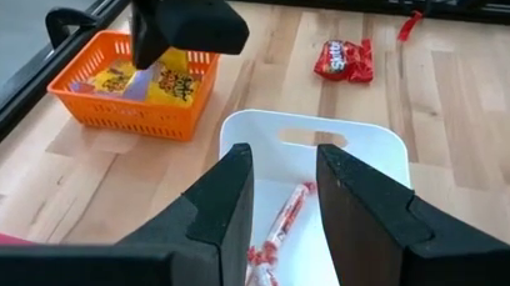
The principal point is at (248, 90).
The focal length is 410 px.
Prompt: x, y, z in centimeters of the shiny red packet relative to the camera (x forward, y left, z up)?
Response: (47.4, -11.1, 3.1)

